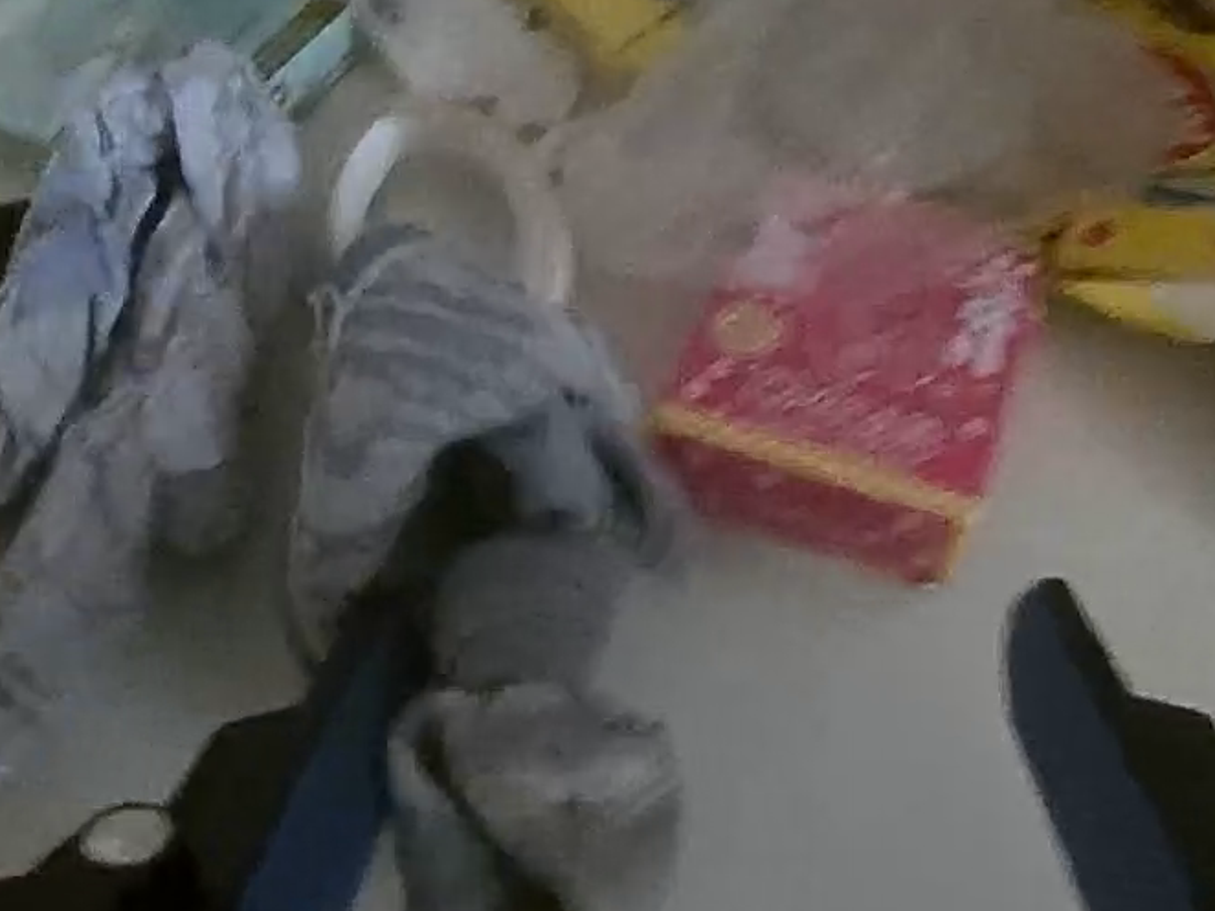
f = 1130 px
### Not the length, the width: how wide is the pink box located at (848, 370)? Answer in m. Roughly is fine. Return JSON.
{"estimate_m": 0.04}

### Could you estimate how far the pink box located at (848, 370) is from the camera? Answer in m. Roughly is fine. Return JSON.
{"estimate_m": 0.13}

